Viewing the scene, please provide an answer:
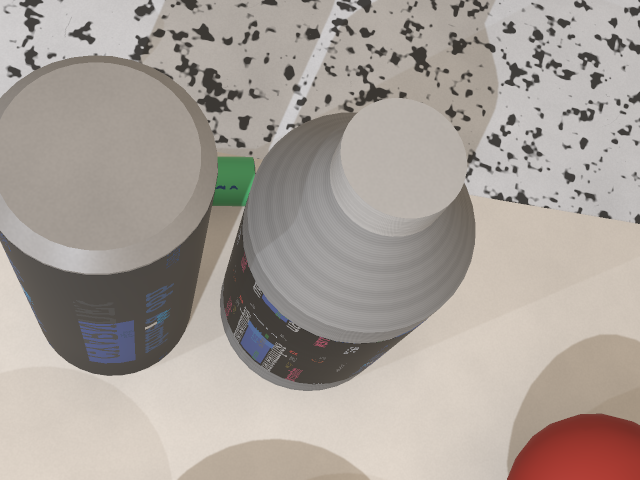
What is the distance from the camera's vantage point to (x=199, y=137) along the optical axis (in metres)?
0.210

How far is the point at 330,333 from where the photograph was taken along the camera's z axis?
0.248m

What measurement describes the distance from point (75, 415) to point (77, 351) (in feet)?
0.131

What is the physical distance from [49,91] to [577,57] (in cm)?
26.0

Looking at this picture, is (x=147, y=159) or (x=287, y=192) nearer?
(x=147, y=159)

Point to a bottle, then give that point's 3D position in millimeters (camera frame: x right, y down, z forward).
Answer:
(347, 243), at (7, 1, 226)

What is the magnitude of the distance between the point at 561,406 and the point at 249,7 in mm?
199

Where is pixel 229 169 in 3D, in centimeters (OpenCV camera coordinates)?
(-3.3, -2.5, 33.3)

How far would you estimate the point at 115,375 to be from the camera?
31.7 centimetres

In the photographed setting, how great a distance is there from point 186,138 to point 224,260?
136mm

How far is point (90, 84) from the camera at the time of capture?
8.23 inches

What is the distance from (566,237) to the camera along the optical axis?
0.370 meters

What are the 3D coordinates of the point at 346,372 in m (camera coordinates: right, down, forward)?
(0.009, 0.043, 0.302)

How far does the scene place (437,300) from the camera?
24.6 cm

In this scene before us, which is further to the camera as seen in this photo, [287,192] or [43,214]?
[287,192]

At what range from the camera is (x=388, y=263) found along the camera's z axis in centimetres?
22.9

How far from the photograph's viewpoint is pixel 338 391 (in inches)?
13.14
